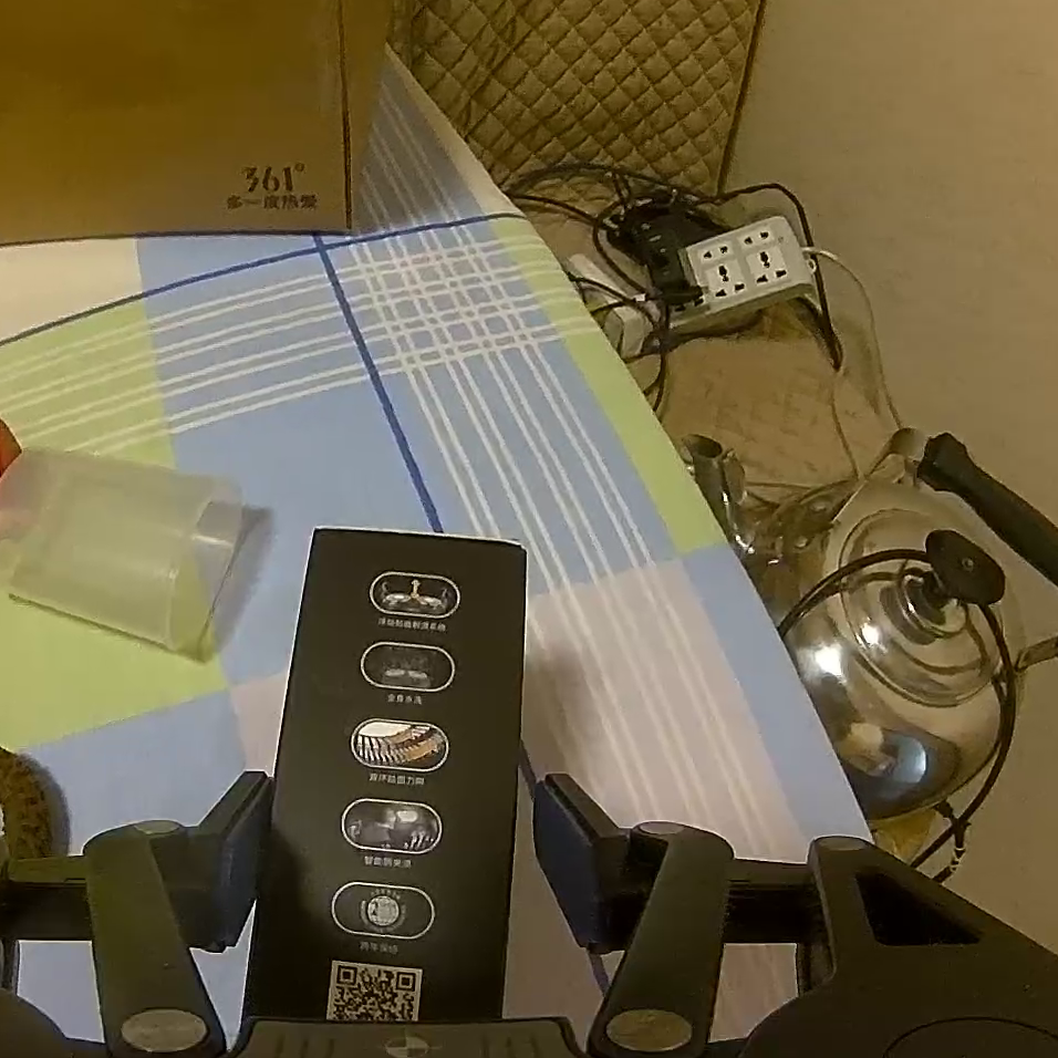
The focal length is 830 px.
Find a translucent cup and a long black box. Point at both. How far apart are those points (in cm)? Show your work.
Translucent cup: pixel (110, 549), depth ≈ 22.5 cm
Long black box: pixel (408, 671), depth ≈ 13.1 cm
Difference across the image ≈ 8.8 cm
Depth difference = 22.5 − 13.1 = 9.4 cm
Distance = √(difference across the image² + depth difference²) = √(8.8² + 9.4²) = 12.9 cm
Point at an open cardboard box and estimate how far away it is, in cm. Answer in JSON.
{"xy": [43, 106], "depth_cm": 25.1}
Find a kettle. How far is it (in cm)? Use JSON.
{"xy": [918, 671], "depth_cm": 41.3}
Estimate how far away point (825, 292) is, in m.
0.716
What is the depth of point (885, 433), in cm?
69.1
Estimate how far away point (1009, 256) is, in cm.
49.2
